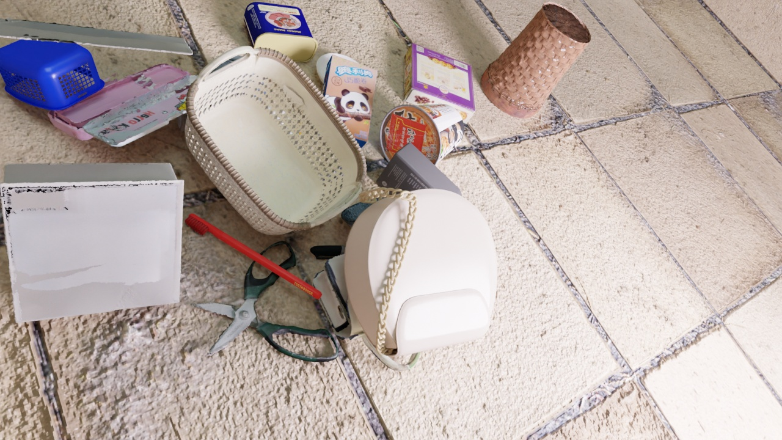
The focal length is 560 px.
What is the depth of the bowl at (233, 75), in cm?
88.9
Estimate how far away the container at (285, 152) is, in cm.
77.0
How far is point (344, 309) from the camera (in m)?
0.742
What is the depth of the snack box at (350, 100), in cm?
97.9
